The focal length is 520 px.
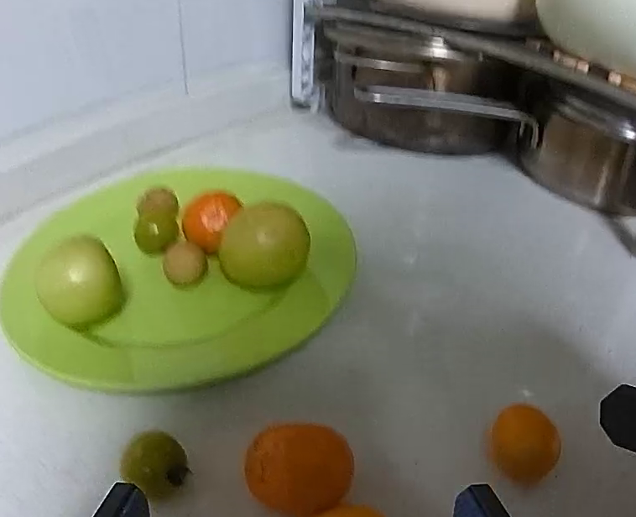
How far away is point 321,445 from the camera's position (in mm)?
183

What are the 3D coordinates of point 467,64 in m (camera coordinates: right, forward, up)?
(0.131, 0.425, 0.177)

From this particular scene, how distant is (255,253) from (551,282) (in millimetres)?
203

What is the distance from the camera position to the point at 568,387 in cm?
25.5

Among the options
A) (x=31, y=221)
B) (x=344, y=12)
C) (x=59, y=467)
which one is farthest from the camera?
(x=344, y=12)

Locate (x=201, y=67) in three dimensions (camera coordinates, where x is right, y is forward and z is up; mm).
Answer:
(-114, 491, 197)

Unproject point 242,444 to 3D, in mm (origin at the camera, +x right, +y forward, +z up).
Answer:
(-34, 219, -83)

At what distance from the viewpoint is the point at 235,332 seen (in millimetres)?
265

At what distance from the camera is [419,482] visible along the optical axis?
206 mm

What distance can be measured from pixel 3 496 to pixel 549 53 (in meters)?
0.476

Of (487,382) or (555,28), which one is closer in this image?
(487,382)

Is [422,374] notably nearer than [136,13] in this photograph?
Yes

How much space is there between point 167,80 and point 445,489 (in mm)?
432

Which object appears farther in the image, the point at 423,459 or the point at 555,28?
the point at 555,28

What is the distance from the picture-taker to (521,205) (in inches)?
16.64

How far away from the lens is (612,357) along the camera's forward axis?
10.85 inches

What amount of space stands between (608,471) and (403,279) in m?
0.170

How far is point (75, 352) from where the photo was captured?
24.1 centimetres

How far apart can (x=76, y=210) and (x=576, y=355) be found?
351 mm

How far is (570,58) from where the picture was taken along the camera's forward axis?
0.355 meters

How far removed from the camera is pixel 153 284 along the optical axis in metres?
0.305

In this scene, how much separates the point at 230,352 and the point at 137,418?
56 millimetres

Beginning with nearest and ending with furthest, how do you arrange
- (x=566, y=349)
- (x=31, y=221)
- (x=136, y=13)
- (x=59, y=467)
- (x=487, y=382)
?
(x=59, y=467) → (x=487, y=382) → (x=566, y=349) → (x=31, y=221) → (x=136, y=13)
